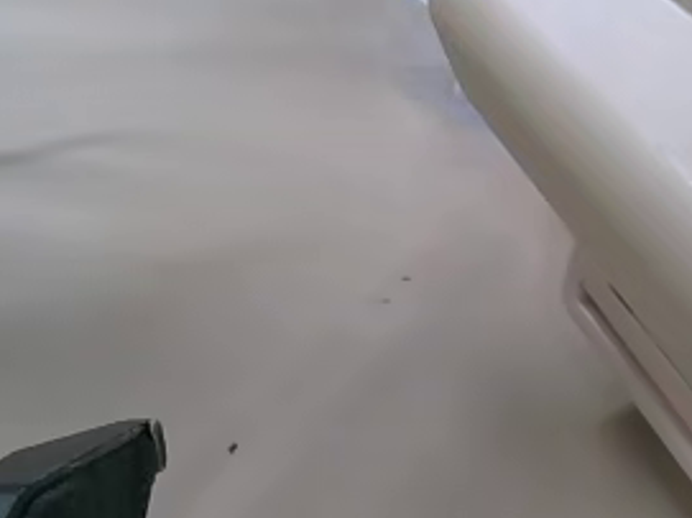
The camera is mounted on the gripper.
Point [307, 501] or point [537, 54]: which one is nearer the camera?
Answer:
Point [537, 54]
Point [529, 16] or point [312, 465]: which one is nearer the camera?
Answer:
Point [529, 16]
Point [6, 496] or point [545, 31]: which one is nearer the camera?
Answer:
Point [6, 496]
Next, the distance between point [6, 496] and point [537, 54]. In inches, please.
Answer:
Roughly 2.8 in
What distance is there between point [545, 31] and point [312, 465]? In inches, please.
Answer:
Roughly 6.0 in
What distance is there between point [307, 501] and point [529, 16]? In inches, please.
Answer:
Roughly 5.7 in
